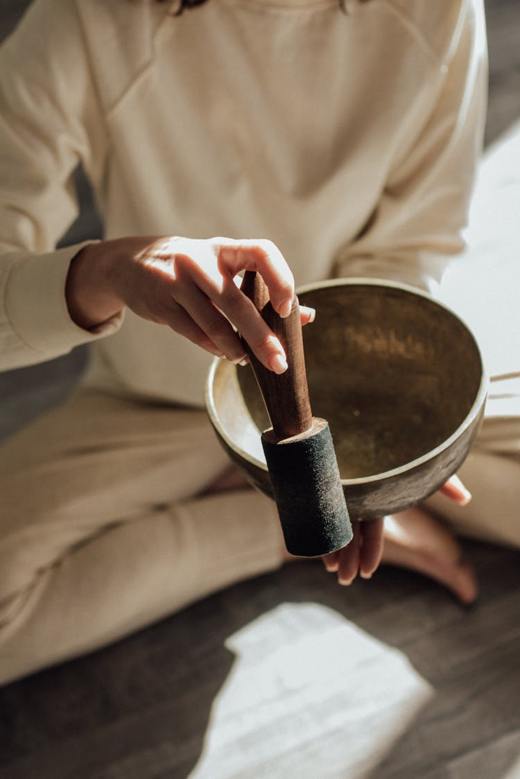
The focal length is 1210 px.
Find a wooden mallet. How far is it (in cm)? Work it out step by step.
Pixel: (297, 441)
Edges: (257, 274), (320, 554)
Apparent span = sqrt((320 - 257)^2 + (554 - 274)^2) = 287 px
Real span: about 16.6 cm
Distance = focal length * real span / apparent span = 1210 * 16.6 / 287 = 70.0 cm
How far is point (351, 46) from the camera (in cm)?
89.3
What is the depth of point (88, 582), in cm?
99.1
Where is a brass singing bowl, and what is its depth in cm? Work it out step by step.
Pixel: (369, 394)
Edges: (211, 414), (487, 379)
Apparent span = sqrt((487 - 211)^2 + (414 - 379)^2) = 278 px
Real span: about 19.0 cm
Distance = focal length * real span / apparent span = 1210 * 19.0 / 278 = 82.7 cm
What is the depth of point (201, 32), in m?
0.870
